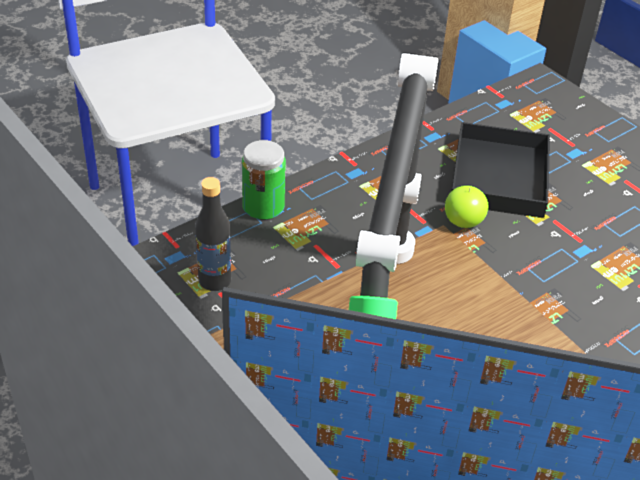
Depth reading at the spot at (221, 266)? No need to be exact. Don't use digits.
six feet

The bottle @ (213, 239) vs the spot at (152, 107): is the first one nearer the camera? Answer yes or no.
yes

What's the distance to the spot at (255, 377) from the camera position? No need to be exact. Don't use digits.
four feet

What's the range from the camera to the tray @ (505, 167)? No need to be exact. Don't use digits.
seven feet

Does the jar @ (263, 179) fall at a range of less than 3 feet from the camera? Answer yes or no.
no

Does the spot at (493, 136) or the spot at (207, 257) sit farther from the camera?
the spot at (493, 136)

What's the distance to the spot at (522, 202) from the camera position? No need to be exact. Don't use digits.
seven feet

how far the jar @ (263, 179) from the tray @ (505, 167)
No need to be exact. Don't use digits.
two feet

